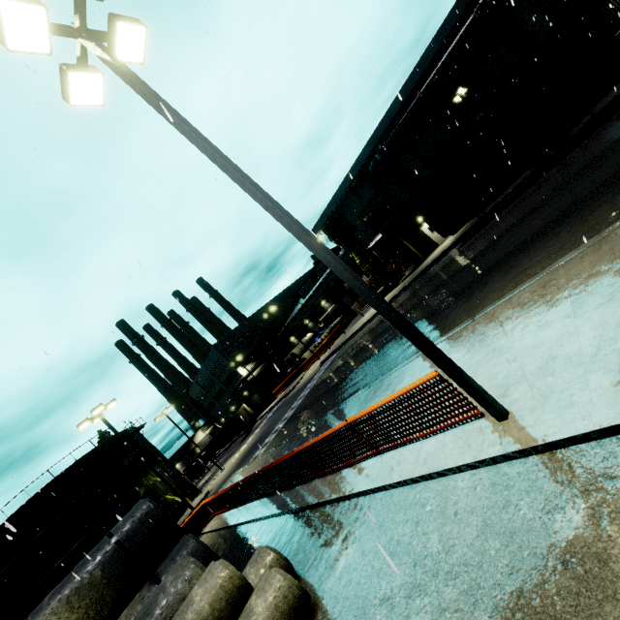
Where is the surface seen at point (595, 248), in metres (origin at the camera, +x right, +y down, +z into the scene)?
(6.01, -1.30, 6.53)

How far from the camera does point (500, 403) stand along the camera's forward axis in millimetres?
5285

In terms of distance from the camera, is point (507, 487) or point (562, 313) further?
point (562, 313)

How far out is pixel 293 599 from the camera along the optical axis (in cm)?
523

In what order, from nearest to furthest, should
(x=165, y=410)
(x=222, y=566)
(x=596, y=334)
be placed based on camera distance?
(x=596, y=334)
(x=222, y=566)
(x=165, y=410)

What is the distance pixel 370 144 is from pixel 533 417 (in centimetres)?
2654

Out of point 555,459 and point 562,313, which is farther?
point 562,313

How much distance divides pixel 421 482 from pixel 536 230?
1030 cm

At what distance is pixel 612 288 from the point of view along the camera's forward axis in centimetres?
516

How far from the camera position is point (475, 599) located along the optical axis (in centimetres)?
342

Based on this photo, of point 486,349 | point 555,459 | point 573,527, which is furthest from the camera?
point 486,349

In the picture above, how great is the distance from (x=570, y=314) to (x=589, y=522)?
3715mm

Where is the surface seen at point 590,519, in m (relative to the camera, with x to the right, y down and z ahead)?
(2.81, 2.10, 3.11)

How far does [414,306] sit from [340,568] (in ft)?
49.3

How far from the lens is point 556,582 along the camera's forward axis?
9.67 feet

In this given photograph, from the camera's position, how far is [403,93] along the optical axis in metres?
23.1

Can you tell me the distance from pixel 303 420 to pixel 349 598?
15.2m

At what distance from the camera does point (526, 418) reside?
14.9 feet

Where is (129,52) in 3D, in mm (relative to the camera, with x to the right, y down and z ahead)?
(-3638, -5179, 6242)

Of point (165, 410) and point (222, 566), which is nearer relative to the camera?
point (222, 566)

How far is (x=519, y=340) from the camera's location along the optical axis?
246 inches

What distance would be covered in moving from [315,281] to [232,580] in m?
48.8

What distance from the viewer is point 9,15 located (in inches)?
182
